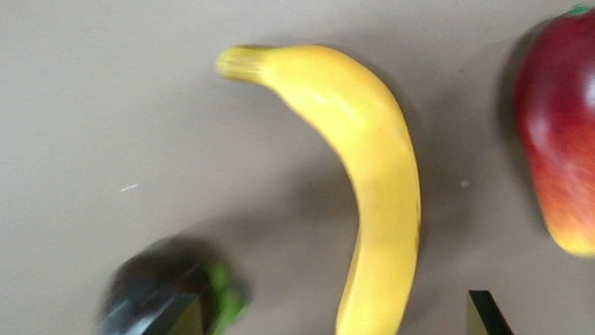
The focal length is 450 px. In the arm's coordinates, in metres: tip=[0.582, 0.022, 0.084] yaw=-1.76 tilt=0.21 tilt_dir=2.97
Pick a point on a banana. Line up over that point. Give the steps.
Banana: pixel (373, 186)
Going straight down, the gripper lands at: (345, 194)
Error right in the picture ≈ 0.016 m
Error up in the picture ≈ 0.019 m
Picture right, in the arm's axes = (cos(yaw), sin(yaw)) = (cos(-1.76), sin(-1.76)) = (-0.188, -0.982)
Picture up, in the arm's axes = (-sin(yaw), cos(yaw)) = (0.982, -0.188)
Move = error right × picture right + error up × picture up = 0.016 × (-0.188, -0.982) + 0.019 × (0.982, -0.188) = (0.016, -0.019) m
Goal = tip + move = (0.582, 0.022) + (0.016, -0.019) = (0.598, 0.003) m
Distance to move = √(0.016² + (-0.019)²) = 0.025 m
Lined up to begin with (within 0.02 m)? 0.025 ≥ 0.02, so no
